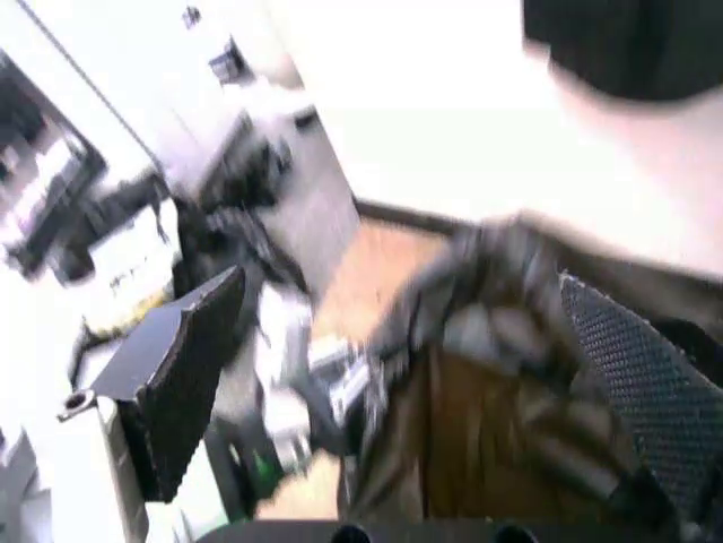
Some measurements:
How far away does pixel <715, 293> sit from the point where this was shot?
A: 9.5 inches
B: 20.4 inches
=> B
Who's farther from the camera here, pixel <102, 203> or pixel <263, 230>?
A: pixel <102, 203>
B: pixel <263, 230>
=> A
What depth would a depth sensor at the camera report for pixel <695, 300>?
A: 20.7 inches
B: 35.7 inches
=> A
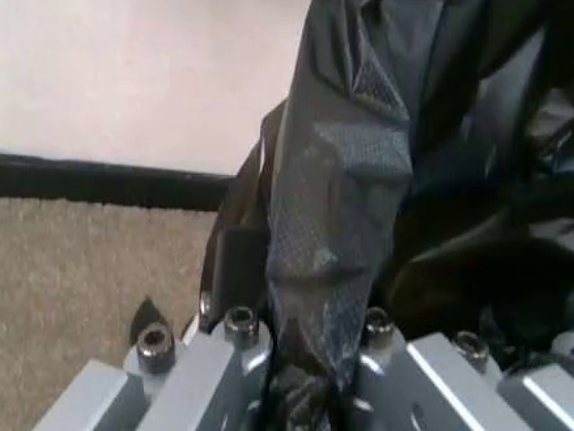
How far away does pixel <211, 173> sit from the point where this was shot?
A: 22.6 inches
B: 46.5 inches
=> A
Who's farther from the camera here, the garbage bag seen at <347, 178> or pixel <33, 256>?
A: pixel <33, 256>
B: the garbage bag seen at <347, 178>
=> A
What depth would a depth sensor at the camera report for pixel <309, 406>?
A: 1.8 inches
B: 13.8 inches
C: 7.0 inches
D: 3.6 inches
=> D
